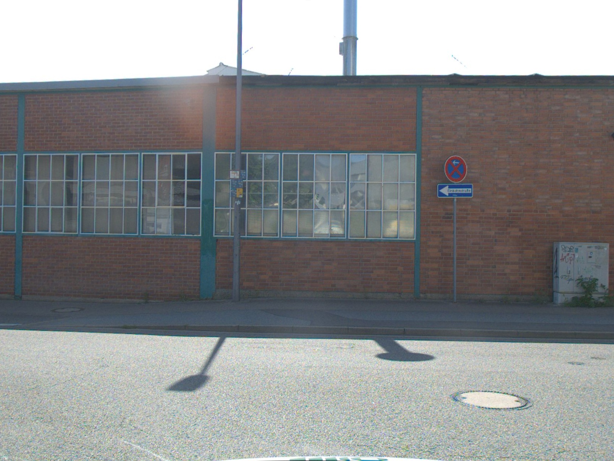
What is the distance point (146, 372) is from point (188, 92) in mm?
9210

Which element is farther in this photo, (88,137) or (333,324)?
(88,137)

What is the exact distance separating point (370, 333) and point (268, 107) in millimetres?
6355

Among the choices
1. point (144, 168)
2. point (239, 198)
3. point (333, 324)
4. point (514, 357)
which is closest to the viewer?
point (514, 357)

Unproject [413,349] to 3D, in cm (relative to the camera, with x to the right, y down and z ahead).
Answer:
(164, 174, 951)

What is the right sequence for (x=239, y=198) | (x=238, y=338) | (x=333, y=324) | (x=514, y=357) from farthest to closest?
1. (x=239, y=198)
2. (x=333, y=324)
3. (x=238, y=338)
4. (x=514, y=357)

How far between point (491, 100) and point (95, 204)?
395 inches

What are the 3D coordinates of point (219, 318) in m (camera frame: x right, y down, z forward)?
(-1.73, 1.66, 12.25)

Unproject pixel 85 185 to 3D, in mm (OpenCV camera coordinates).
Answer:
(-5732, -1108, 15992)

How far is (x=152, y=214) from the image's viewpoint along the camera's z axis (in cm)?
1570

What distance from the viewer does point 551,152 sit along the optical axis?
14.6 metres

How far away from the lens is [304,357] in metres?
8.61

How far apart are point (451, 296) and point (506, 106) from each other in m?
4.49

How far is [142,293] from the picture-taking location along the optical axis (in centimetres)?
1535

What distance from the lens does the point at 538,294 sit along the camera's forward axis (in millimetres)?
14488

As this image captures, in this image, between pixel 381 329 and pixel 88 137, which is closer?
pixel 381 329

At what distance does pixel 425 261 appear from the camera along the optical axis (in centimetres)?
1475

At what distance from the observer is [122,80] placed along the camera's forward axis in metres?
15.3

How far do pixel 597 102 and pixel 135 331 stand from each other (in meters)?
11.5

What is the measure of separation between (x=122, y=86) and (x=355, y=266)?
7130mm

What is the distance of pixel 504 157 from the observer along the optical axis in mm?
14652

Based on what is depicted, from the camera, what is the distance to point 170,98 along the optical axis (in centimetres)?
1524
